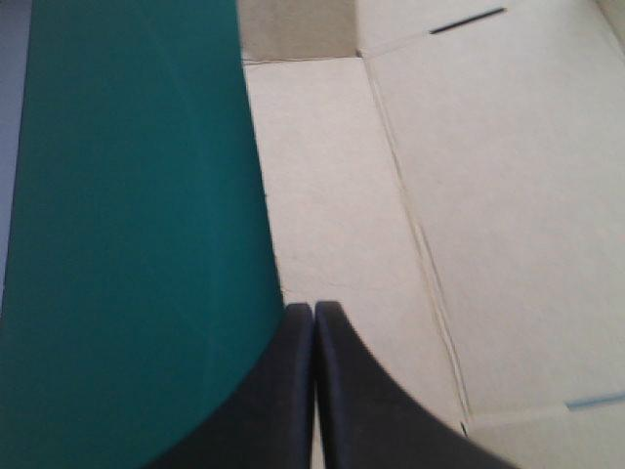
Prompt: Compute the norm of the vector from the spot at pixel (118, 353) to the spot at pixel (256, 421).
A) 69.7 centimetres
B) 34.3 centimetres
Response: B

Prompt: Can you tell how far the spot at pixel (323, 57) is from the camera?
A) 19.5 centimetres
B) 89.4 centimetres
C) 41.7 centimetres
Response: C

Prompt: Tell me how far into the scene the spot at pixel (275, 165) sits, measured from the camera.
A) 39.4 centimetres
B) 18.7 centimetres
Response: A

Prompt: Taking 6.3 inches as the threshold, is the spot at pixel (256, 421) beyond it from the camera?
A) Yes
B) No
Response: B

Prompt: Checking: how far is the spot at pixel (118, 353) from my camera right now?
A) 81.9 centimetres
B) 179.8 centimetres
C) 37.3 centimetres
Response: C

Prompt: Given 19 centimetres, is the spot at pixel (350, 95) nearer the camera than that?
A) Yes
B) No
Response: B

